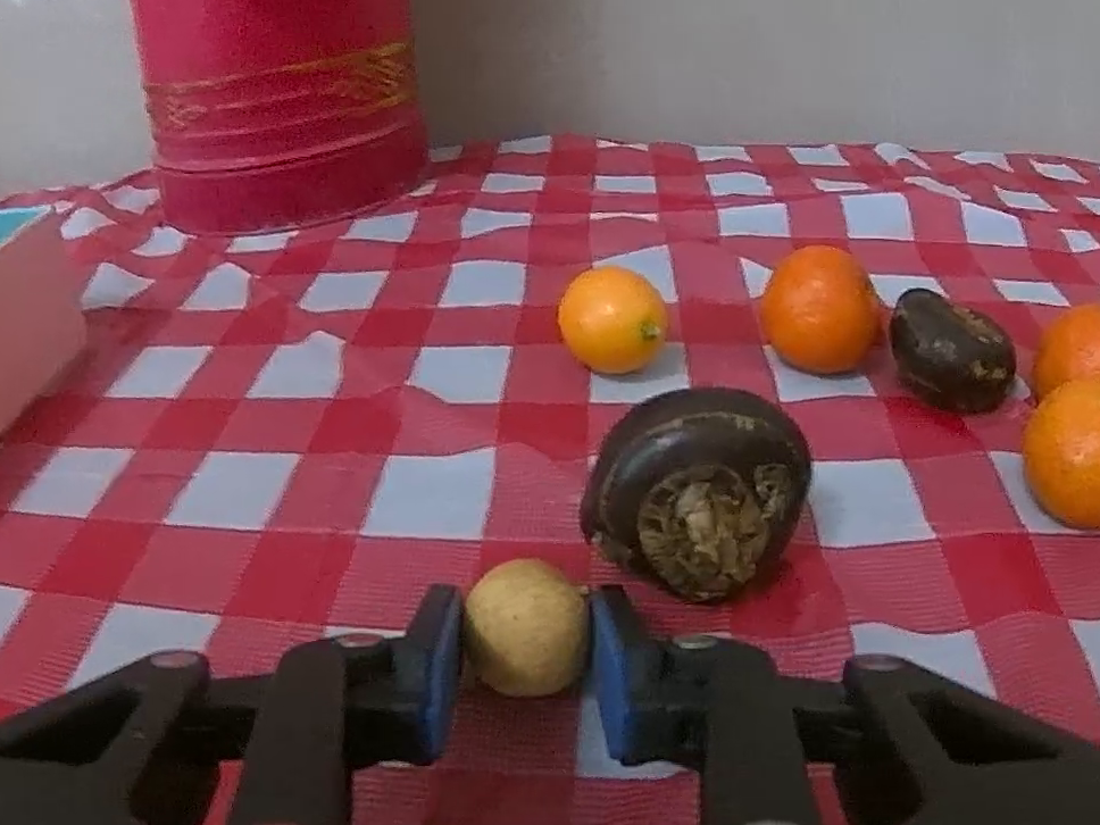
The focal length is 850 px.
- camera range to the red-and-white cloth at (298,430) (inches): 9.6
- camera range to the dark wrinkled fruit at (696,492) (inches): 6.4
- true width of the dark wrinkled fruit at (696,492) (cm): 4.4
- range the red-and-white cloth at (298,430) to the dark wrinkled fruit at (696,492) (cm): 13.0
